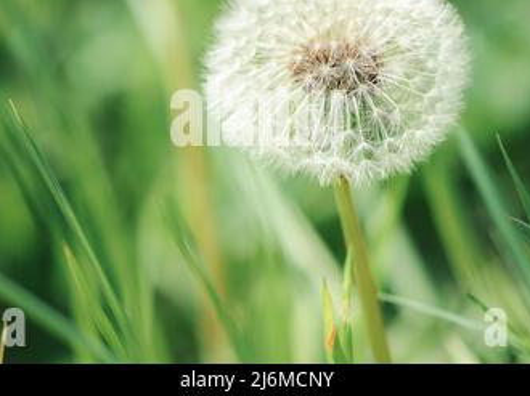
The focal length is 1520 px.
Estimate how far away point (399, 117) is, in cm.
26.9
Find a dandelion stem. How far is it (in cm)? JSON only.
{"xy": [362, 271], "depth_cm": 25.7}
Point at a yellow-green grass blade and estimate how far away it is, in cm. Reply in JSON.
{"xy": [525, 262], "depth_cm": 25.3}
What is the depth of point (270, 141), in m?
0.270
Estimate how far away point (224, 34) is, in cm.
29.1
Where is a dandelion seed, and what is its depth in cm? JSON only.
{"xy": [338, 64], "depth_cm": 27.2}
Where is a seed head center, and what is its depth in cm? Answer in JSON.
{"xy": [334, 66], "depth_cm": 27.1}
